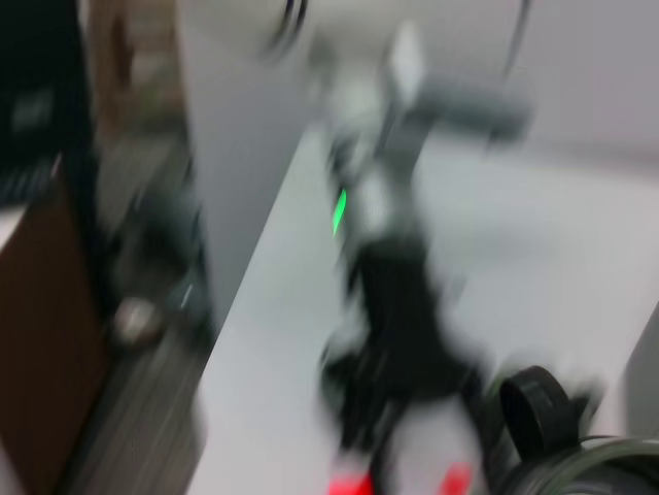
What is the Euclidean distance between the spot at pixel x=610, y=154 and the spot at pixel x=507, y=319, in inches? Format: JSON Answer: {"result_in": 9.8}
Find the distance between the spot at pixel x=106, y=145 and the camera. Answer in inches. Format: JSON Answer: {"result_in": 79.9}
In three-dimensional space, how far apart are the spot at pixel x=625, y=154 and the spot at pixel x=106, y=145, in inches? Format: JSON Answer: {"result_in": 67.5}
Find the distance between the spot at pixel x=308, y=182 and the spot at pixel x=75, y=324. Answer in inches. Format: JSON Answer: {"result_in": 27.8}
